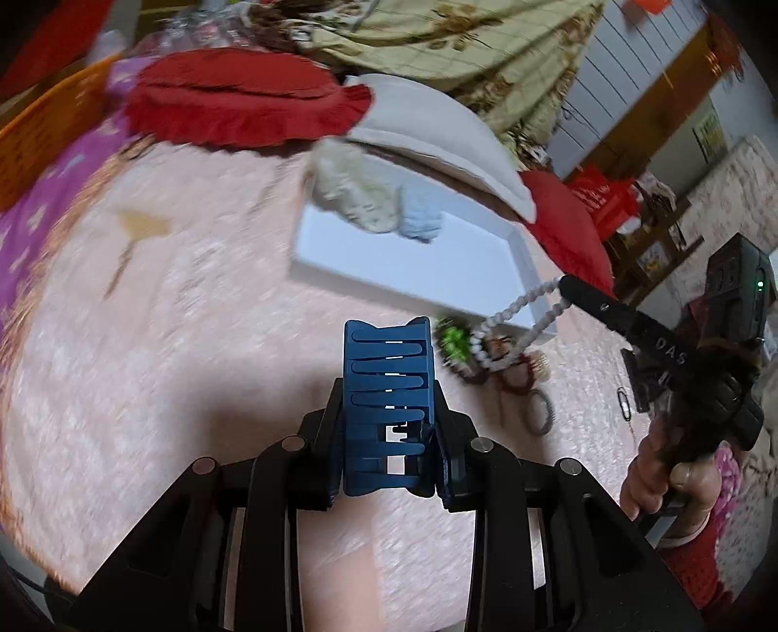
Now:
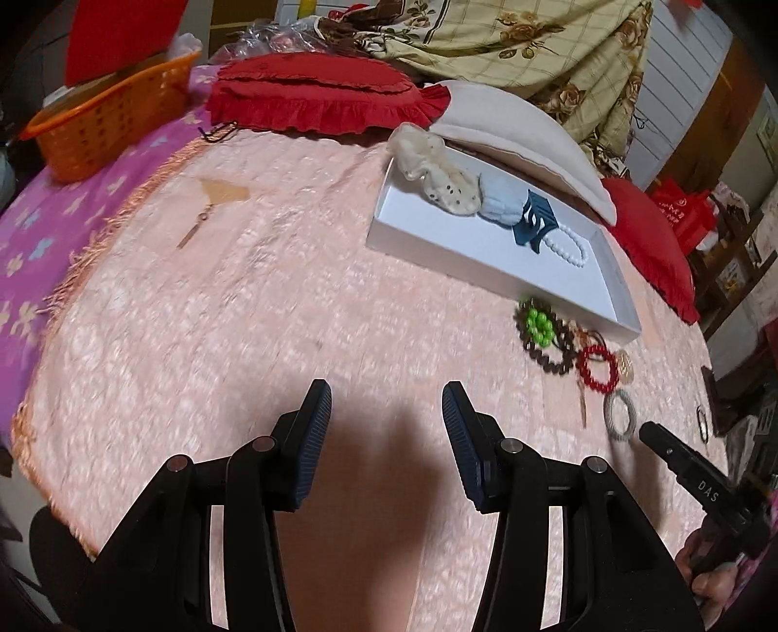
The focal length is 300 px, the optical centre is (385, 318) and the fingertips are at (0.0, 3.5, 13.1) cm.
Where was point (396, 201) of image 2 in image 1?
[315, 225]
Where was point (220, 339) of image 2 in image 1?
[167, 396]
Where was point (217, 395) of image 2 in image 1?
[177, 453]
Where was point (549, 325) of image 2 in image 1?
[466, 340]
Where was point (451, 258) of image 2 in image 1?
[372, 288]
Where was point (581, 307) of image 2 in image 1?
[496, 319]
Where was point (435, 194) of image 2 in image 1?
[354, 213]
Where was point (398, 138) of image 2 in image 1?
[318, 156]
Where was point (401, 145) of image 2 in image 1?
[322, 164]
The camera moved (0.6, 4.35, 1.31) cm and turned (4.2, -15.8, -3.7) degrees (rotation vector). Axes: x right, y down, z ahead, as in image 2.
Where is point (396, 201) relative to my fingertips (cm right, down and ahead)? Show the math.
Same point in image 1: (315, 225)
Lens distortion: small
Without the rotation = (315, 225) rotated by (-4.2, 15.8, 3.7) degrees = (405, 249)
Shift in y = 249 − 201 = 48 px
Pixels from centre = 249 − 318 = -69 px
Depth = (focal length × move down − pixels from centre × move ahead) / shift = (300 × 4.35 − (-69) × 1.31) / 48 = (1305 − (-90.39)) / 48 = 1395.39 / 48 = 29.1 cm
Right of the camera ≈ 1.2 cm
Down from the camera ≈ -11.9 cm
From the fingertips = (right, down, depth) − fingertips = (1.2, -11.9, 29.1) − (0.0, 3.5, 13.1) = (1.2, -15.4, 16.0) cm
Would closing now pinch that exact spot? no
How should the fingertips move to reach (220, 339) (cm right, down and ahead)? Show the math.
Same point in image 1: (167, 396)
Lens distortion: too large to triangulate
Depth ≈ 17.5 cm
Right of the camera ≈ -10.8 cm
Down from the camera ≈ 1.4 cm
From the fingertips = (right, down, depth) − fingertips = (-10.8, 1.4, 17.5) − (0.0, 3.5, 13.1) = (-10.8, -2.1, 4.4) cm
Would closing now pinch that exact spot? no
